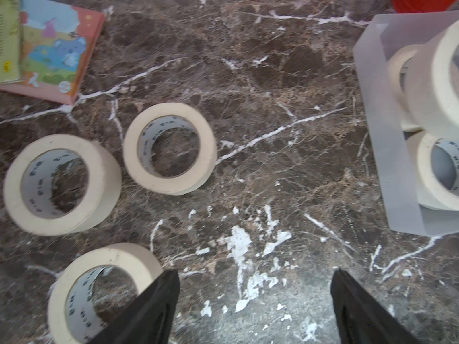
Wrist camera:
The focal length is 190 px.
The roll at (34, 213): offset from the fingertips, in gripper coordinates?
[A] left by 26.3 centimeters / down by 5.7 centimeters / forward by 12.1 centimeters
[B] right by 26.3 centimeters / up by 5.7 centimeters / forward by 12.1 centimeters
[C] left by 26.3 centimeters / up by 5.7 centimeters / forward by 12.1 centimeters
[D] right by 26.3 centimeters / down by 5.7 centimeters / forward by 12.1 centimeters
[A]
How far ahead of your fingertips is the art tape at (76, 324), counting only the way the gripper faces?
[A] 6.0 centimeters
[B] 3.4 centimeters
[A]
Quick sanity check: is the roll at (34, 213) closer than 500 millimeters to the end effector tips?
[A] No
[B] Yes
[B]
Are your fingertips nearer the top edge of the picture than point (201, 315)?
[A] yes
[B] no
[A]
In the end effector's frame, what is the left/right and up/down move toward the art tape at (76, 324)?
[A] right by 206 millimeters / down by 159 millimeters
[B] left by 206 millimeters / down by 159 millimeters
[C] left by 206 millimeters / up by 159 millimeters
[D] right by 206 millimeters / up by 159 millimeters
[B]
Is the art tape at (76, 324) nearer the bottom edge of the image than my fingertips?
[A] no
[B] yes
[B]
